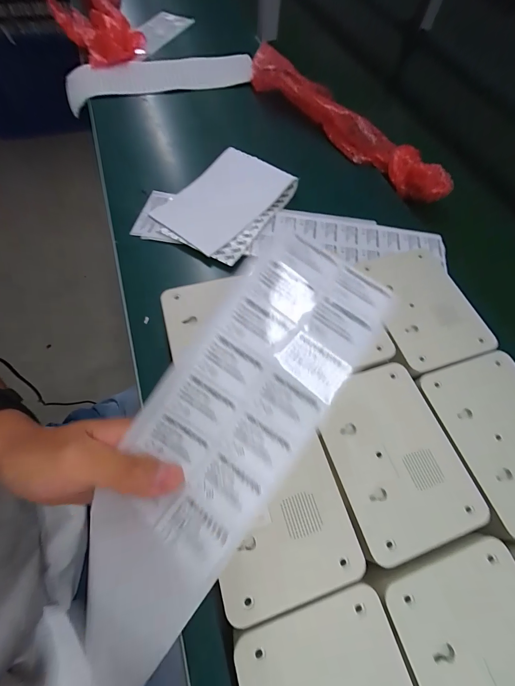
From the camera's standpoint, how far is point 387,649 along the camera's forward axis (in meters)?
0.191

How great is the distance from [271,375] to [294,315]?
0.042 metres

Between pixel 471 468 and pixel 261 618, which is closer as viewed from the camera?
pixel 261 618

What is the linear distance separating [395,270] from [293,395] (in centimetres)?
22.4

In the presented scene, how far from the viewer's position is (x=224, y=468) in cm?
18.4

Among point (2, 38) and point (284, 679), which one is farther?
point (2, 38)

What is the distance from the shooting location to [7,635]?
25.4cm

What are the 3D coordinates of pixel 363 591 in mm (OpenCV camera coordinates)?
(73, 173, 205)

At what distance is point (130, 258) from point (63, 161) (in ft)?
4.465

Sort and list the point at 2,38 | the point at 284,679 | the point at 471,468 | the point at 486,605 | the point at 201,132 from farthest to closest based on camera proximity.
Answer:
the point at 2,38
the point at 201,132
the point at 471,468
the point at 486,605
the point at 284,679

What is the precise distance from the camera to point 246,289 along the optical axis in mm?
194

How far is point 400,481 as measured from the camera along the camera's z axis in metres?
0.236

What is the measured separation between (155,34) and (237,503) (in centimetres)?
92.6

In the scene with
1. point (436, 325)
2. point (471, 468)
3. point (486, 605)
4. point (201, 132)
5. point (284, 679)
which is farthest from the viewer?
point (201, 132)

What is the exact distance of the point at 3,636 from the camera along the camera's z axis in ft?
0.821

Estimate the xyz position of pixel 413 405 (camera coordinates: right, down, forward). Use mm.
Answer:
(142, 57, 267)

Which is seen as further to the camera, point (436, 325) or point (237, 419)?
point (436, 325)

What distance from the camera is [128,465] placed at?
17.3 cm

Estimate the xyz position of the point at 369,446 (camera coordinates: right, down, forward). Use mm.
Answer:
(95, 87, 249)

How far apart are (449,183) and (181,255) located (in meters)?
0.403

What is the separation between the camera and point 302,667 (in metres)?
0.187

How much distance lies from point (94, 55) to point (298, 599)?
88.1cm

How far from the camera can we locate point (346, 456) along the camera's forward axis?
24.3cm
